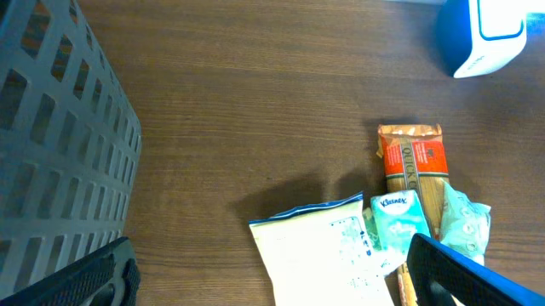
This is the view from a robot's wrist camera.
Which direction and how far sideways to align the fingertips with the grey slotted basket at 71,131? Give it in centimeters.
left 13.8 centimeters
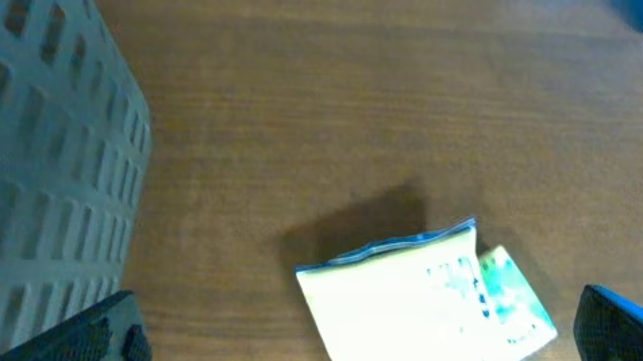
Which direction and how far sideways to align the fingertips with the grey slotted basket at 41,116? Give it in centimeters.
left 13.9 centimeters
